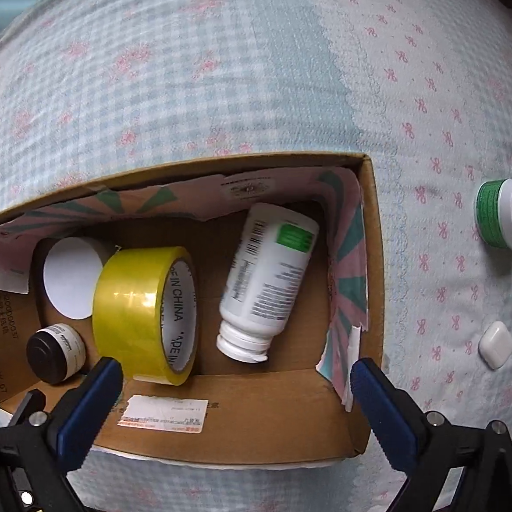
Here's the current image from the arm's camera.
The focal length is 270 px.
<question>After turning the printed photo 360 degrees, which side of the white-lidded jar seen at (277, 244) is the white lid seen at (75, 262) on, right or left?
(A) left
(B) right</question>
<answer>A</answer>
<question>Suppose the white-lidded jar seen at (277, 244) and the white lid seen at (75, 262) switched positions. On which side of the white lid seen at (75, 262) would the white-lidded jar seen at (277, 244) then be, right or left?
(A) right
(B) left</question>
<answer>B</answer>
